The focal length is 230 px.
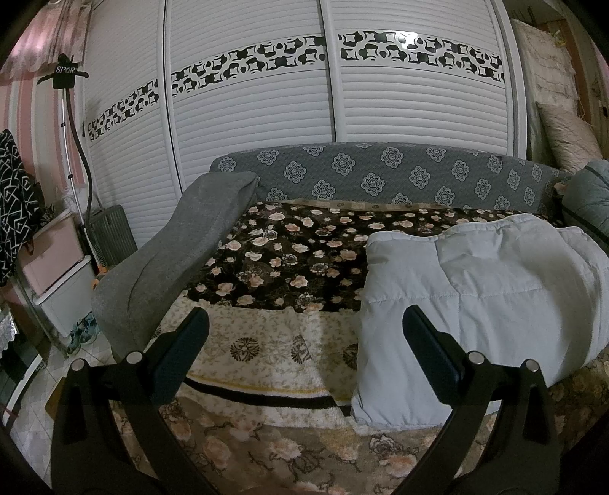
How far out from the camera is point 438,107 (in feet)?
2.617

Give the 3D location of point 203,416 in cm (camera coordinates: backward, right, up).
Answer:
(-23.0, -13.2, -21.3)

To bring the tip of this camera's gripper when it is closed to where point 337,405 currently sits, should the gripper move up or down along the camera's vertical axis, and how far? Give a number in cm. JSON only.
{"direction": "down", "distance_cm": 15.4}

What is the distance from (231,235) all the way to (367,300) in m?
0.432

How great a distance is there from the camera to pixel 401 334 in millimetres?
194

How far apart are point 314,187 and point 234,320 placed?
54.8 centimetres

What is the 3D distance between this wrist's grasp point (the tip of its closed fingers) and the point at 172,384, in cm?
8.1

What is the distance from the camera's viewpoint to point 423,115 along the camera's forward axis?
828mm

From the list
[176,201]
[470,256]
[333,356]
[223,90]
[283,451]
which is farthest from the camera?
[176,201]

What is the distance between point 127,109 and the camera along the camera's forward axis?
0.818 metres

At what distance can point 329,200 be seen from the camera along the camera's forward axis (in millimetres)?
790

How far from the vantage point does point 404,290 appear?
0.232m

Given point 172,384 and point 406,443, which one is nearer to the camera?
point 172,384

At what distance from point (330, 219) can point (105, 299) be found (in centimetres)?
62.7

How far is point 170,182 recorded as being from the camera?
102.2 cm

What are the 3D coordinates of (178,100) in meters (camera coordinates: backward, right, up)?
(-0.840, -0.605, 0.717)

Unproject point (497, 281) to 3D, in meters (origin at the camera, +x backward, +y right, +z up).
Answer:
(-0.207, 0.223, -0.035)

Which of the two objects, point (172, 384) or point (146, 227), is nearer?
point (172, 384)

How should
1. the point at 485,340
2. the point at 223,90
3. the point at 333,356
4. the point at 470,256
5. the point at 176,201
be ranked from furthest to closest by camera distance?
the point at 176,201 > the point at 223,90 > the point at 333,356 > the point at 470,256 > the point at 485,340

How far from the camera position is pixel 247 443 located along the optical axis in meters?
0.207

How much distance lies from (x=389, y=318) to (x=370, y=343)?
0.031 m

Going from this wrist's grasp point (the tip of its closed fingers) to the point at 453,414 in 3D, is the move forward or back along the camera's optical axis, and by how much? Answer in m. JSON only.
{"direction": "back", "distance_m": 0.088}

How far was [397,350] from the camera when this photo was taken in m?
0.186

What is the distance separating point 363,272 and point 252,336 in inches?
10.17

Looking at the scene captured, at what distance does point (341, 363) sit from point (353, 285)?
0.175 m

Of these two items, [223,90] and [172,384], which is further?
[223,90]

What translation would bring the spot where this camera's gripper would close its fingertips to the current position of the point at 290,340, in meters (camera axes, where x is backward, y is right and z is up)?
(-0.212, -0.022, -0.100)
